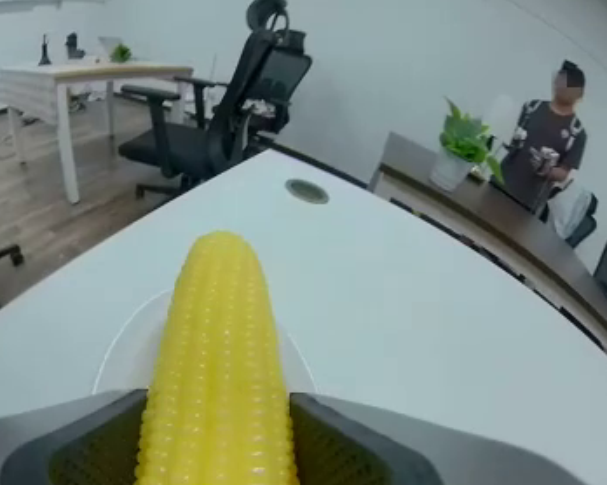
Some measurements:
Query: Camera distance of the plate located at (117, 346)? I need it in centimetres. Reply in plain English.
Result: 12.4 centimeters, roughly.
Query: Range to the yellow corn cob located at (213, 438)? I need it in centimetres. Reply in plain English.
Result: Approximately 7.1 centimeters.
Query: Find the real distance, not the image one, between the plate located at (117, 346) and the yellow corn cob located at (213, 438). I need it in centimetres. Reply in plain English.
Result: About 9.8 centimeters, straight-line.
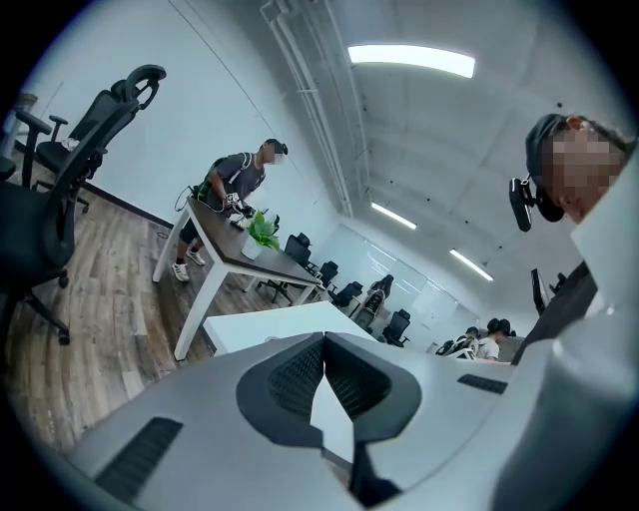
Query: Camera distance of the plant located at (263, 231)? I need it in centimetres. Reply in plain English.
Result: 70.8 centimeters, roughly.
Query: Range to the spot at (286, 284)? I need it in centimetres. Reply in plain English.
Result: Approximately 257.4 centimeters.
Query: Find the real distance, not the image one, between the spot at (441, 201) and the plant located at (263, 231). I need it in centimetres. Reply in plain English.
Result: About 402.7 centimeters, straight-line.
